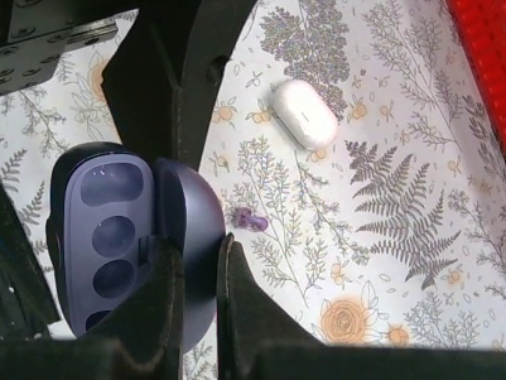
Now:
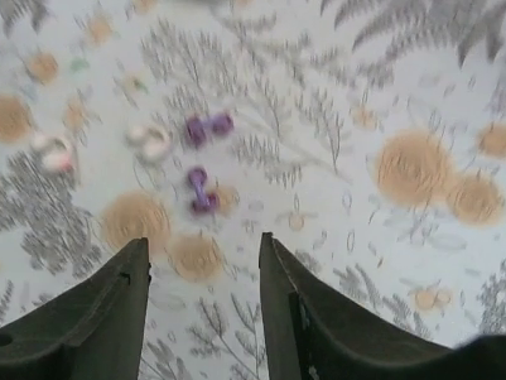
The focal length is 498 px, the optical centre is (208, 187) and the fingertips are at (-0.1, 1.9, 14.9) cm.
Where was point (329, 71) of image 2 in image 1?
[336, 234]
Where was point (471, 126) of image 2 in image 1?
[390, 319]
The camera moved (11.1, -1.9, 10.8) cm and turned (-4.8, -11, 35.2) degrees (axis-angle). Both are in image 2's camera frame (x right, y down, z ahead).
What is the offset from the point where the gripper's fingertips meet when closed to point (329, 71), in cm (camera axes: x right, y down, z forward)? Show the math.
Same point in image 1: (336, 234)
Lens distortion: small
Corrected for the turn = (336, 234) rotated by (4.8, 11, -35.2) degrees = (430, 78)
Shift in x = 430 - 329 = 101 px
Pixels from centre = 430 - 208 = 222 px
Depth = (focal length * move right - pixels from centre * move ahead) / shift = (498 * 11.1 - 222 * 10.8) / 101 = (5527.8 - 2397.6) / 101 = 3130.2 / 101 = 31.0 cm
Right of the camera = (x - centre x) * depth / focal length = (329 - 208) * 31.0 / 498 = 7.5 cm
Down from the camera = (y - centre y) * depth / focal length = (71 - 187) * 31.0 / 498 = -7.2 cm
From the fingertips = (right, down, depth) - fingertips = (7.5, -7.2, 31.0) - (-0.1, 1.9, 14.9) = (7.6, -9.1, 16.1) cm
Is that point where the fingertips would close? no
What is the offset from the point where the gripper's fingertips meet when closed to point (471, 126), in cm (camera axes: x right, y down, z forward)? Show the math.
Same point in image 1: (390, 319)
Lens distortion: small
Corrected for the turn = (390, 319) rotated by (4.8, 11, -35.2) degrees = (536, 118)
Shift in x = 536 - 471 = 65 px
Pixels from centre = 536 - 208 = 328 px
Depth = (focal length * move right - pixels from centre * move ahead) / shift = (498 * 11.1 - 328 * 10.8) / 65 = (5527.8 - 3542.4) / 65 = 1985.4 / 65 = 30.5 cm
Right of the camera = (x - centre x) * depth / focal length = (471 - 208) * 30.5 / 498 = 16.1 cm
Down from the camera = (y - centre y) * depth / focal length = (126 - 187) * 30.5 / 498 = -3.7 cm
From the fingertips = (right, down, depth) - fingertips = (16.1, -3.7, 30.5) - (-0.1, 1.9, 14.9) = (16.2, -5.6, 15.6) cm
Is that point where the fingertips would close? no
